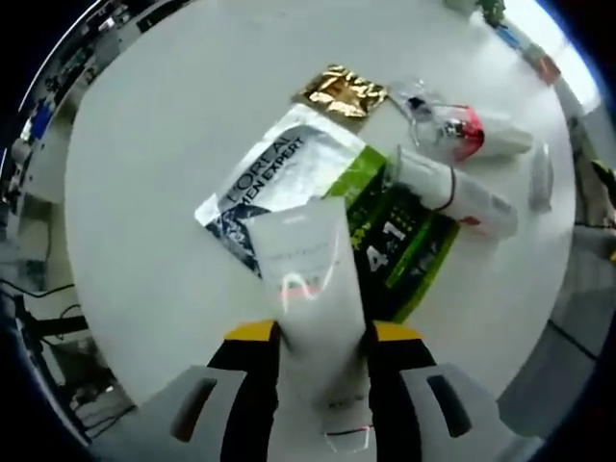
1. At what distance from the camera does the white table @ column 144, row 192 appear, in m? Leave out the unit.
0.138
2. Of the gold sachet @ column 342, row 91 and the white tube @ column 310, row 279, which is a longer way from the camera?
gold sachet
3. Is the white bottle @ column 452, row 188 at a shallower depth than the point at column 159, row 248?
yes
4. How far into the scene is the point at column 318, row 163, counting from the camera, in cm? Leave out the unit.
13.4
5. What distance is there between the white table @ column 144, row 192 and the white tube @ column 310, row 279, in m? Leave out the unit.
0.166
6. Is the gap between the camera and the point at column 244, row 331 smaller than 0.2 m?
yes
